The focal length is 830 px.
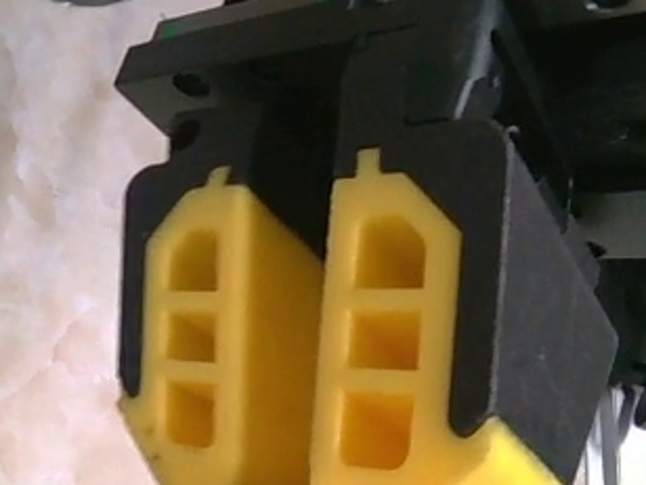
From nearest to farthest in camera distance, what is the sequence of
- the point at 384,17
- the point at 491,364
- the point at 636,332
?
the point at 491,364, the point at 384,17, the point at 636,332

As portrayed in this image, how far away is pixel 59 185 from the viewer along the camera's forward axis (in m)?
0.346

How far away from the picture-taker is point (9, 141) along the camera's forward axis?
1.136 feet

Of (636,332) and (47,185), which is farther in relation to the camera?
(636,332)

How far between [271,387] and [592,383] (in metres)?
0.051

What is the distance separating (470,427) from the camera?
0.099 meters

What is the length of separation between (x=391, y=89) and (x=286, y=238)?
0.102 ft

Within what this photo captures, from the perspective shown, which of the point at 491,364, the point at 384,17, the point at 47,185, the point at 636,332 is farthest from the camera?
the point at 636,332

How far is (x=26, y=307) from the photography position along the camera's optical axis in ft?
1.038

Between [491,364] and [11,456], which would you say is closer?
[491,364]

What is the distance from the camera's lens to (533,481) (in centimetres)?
11.1

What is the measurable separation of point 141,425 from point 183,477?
0.038 feet

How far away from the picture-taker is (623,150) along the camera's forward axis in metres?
0.135

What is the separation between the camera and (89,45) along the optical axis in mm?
384

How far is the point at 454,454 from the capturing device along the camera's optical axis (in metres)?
0.100

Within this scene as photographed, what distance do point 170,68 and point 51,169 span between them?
0.742ft

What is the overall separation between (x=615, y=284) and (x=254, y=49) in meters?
0.340

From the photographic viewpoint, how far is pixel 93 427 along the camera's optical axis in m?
0.305

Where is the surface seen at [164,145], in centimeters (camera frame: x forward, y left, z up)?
(37.5, 7.2, 4.3)

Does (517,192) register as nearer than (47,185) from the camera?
Yes

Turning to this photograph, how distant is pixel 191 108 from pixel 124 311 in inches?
1.48

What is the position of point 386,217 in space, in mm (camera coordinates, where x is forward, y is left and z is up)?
(110, -8, 3)

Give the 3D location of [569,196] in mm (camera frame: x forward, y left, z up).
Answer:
(141, -42, 8)
